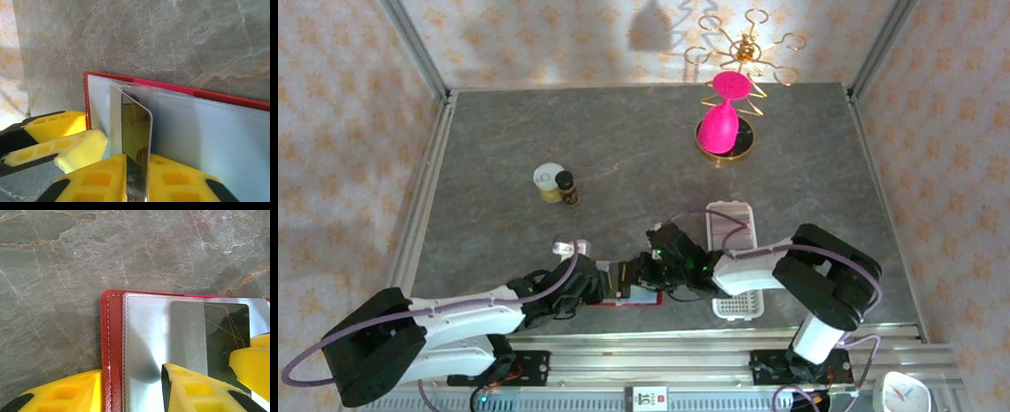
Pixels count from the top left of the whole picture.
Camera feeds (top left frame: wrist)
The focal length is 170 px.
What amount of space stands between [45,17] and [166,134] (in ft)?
0.791

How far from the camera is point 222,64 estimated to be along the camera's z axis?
0.067 meters

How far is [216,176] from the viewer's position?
6.6 cm

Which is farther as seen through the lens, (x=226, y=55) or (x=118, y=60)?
(x=118, y=60)

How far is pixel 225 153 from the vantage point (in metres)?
0.063

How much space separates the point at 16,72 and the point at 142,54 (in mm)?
553

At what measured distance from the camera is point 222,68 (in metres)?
0.067

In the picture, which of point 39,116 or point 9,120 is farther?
point 9,120

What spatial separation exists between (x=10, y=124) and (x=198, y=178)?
0.626 m

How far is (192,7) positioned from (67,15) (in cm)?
14.7

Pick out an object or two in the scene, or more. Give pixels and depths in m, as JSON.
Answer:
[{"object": "dark credit card", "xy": [135, 126], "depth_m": 0.090}]

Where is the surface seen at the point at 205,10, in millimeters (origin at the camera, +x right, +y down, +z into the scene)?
(29, -37, 68)

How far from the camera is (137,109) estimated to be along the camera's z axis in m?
0.086

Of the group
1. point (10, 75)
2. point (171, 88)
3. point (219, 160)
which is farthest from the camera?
point (10, 75)

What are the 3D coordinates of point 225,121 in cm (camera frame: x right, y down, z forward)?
(3.3, 0.8, 6.1)

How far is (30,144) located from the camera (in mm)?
147

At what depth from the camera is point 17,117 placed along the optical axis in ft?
1.733

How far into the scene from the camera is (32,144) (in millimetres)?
147
